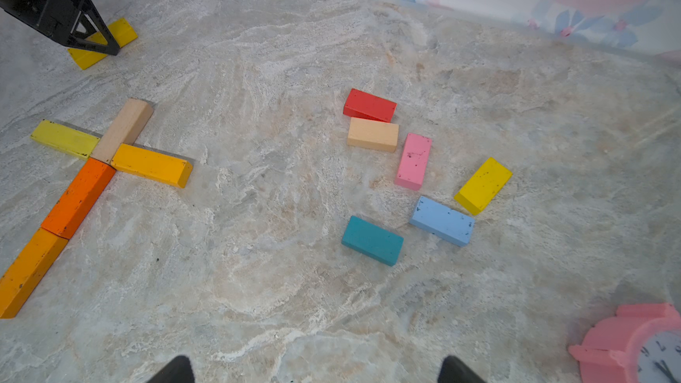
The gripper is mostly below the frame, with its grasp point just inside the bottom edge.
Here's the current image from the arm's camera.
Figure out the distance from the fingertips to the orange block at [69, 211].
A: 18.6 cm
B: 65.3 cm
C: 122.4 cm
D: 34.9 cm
D

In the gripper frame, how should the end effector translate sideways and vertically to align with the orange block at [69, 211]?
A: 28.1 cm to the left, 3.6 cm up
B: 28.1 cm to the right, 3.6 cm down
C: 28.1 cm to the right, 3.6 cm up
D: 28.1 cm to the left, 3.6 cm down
D

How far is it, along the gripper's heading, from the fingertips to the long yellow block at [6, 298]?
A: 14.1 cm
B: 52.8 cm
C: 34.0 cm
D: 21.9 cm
A

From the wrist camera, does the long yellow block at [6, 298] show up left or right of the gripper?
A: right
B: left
B

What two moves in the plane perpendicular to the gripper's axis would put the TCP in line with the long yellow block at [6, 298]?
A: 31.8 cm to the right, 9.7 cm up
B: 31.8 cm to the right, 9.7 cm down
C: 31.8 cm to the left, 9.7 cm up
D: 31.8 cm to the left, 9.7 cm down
D

